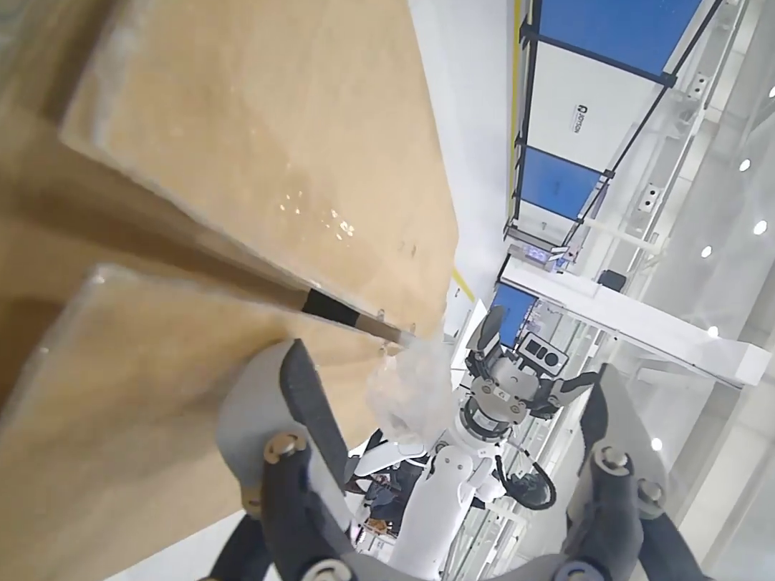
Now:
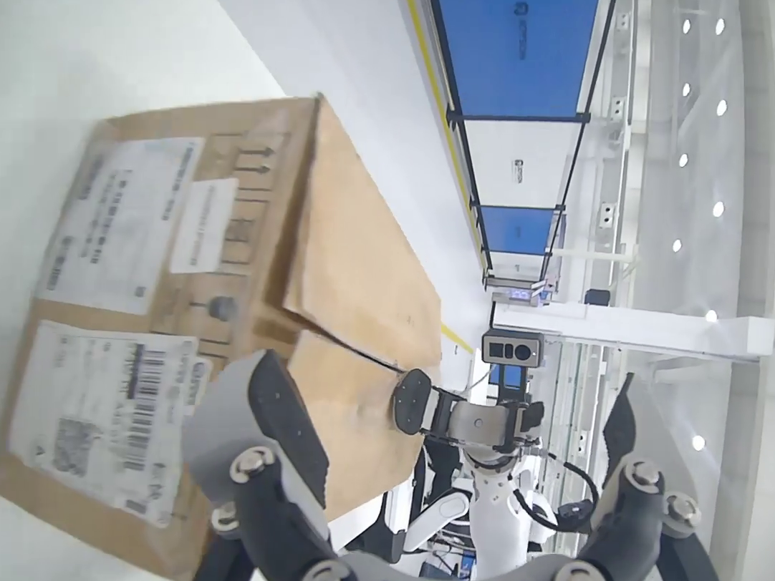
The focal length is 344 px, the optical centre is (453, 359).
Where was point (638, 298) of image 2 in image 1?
[650, 293]
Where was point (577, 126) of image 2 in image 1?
[657, 88]
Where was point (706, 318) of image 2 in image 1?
[708, 333]
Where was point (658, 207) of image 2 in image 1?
[704, 205]
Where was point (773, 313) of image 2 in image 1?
[773, 347]
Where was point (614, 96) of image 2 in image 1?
[700, 72]
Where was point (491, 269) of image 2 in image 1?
[517, 219]
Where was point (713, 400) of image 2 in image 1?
[684, 411]
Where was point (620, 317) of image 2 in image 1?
[627, 306]
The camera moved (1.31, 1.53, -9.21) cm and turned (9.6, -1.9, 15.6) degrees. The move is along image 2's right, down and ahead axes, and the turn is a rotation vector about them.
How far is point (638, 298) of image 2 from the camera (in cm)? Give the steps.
In image 1: (650, 293)
Lens distortion: small
Without the rotation = (650, 293) rotated by (-9.6, 1.9, -15.6) degrees = (642, 299)
Disparity in x = 642 - 638 = 4 px, too small to triangulate
Estimated depth ≈ 569.0 cm
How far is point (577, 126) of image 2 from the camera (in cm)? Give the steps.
In image 1: (657, 88)
Lens distortion: too large to triangulate
Estimated depth ≈ 259.4 cm
